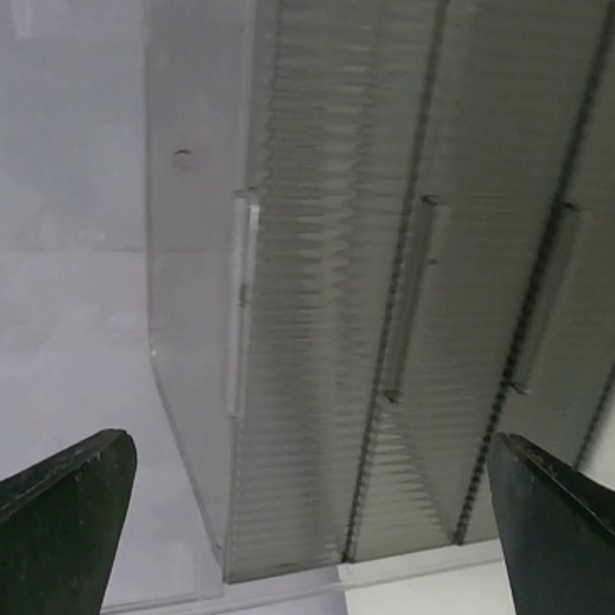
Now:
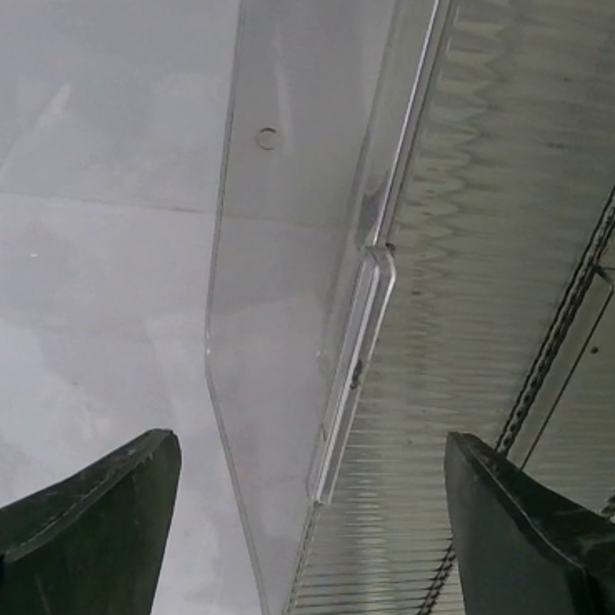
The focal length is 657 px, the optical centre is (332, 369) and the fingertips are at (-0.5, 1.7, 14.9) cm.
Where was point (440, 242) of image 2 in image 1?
[291, 180]
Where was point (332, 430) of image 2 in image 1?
[236, 351]
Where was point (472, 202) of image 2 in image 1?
[308, 145]
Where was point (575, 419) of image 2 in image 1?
[436, 331]
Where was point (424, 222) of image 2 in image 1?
[274, 163]
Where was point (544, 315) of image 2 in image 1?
[388, 239]
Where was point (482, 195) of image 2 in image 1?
[315, 139]
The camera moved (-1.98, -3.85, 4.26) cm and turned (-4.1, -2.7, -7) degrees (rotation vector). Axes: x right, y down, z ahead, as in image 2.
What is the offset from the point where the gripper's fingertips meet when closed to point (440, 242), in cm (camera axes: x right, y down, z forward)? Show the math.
In image 1: (291, 180)
Lens distortion: small
Corrected for the turn = (291, 180) rotated by (4.1, 2.7, 7) degrees = (348, 126)
Shift in y = 126 - 242 = -116 px
Pixels from centre = 126 - 369 = -243 px
Depth = (focal length * move down - pixels from centre * move ahead) / shift = (657 * (-3.85) - (-243) * 4.26) / (-116) = (-2529.45 - (-1035.18)) / (-116) = -1494.27 / (-116) = 12.9 cm
Right of the camera = (x - centre x) * depth / focal length = (440 - 332) * 12.9 / 657 = 2.1 cm
Down from the camera = (y - centre y) * depth / focal length = (242 - 369) * 12.9 / 657 = -2.5 cm
From the fingertips = (right, down, depth) - fingertips = (2.1, -2.5, 12.9) - (-0.5, 1.7, 14.9) = (2.6, -4.2, -2.0) cm
Between the fingers? no
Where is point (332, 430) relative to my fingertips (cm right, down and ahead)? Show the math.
In image 1: (236, 351)
Lens distortion: small
Corrected for the turn = (236, 351) rotated by (4.1, 2.7, 7) degrees = (273, 294)
Shift in y = 294 - 430 = -136 px
Pixels from centre = 294 - 369 = -75 px
Depth = (focal length * move down - pixels from centre * move ahead) / shift = (657 * (-3.85) - (-75) * 4.26) / (-136) = (-2529.45 - (-319.5)) / (-136) = -2209.95 / (-136) = 16.2 cm
Right of the camera = (x - centre x) * depth / focal length = (332 - 332) * 16.2 / 657 = 0.0 cm
Down from the camera = (y - centre y) * depth / focal length = (430 - 369) * 16.2 / 657 = 1.5 cm
From the fingertips = (right, down, depth) - fingertips = (0.0, 1.5, 16.2) - (-0.5, 1.7, 14.9) = (0.5, -0.2, 1.3) cm
Between the fingers? maybe
